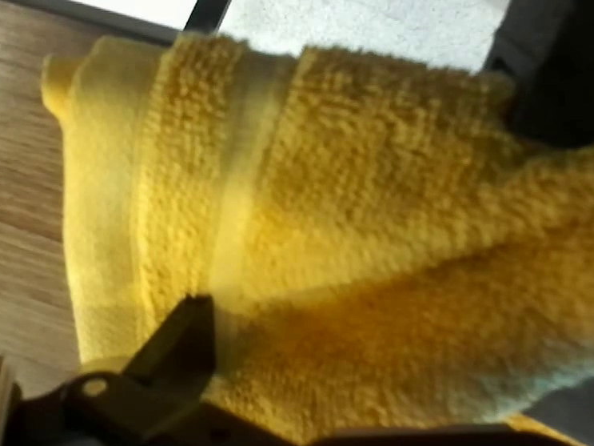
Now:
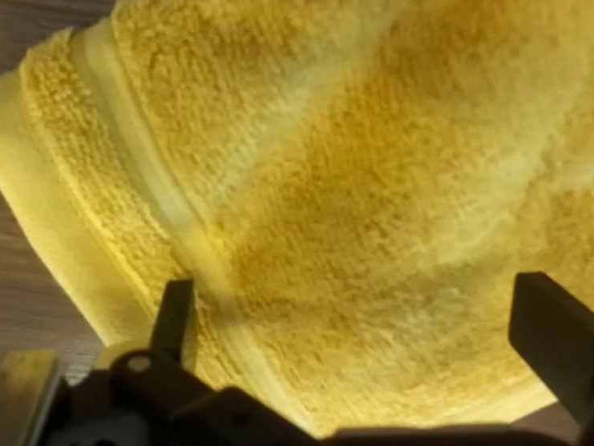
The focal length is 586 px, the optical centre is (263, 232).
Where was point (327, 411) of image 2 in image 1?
out of view
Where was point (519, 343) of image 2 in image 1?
out of view
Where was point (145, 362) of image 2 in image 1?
on the gripper
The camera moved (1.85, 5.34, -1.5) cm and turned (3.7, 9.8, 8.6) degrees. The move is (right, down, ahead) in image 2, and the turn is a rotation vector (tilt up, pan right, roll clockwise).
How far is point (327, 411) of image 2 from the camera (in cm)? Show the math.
Same point in image 1: out of view, so can't triangulate
Estimated depth ≈ 16.1 cm
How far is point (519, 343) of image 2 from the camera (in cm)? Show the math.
Same point in image 1: out of view, so can't triangulate
Estimated depth ≈ 14.7 cm
